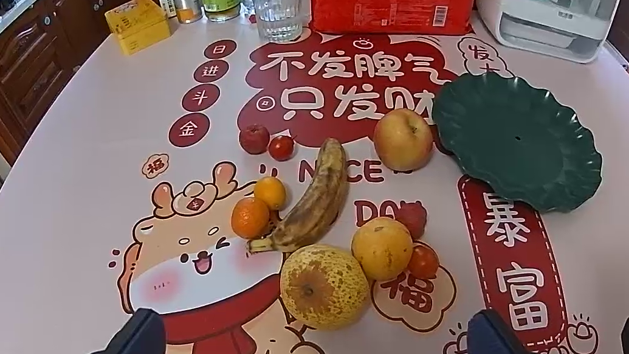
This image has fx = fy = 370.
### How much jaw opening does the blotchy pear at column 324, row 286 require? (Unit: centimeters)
6.9 centimeters

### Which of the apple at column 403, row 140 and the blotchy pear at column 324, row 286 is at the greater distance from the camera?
the apple

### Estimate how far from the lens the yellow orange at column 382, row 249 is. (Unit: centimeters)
29.6 centimeters

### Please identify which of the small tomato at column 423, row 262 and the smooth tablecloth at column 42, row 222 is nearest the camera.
the small tomato

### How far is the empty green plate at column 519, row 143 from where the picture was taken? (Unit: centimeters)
41.9 centimeters

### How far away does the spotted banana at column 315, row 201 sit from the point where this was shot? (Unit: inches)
13.6 inches

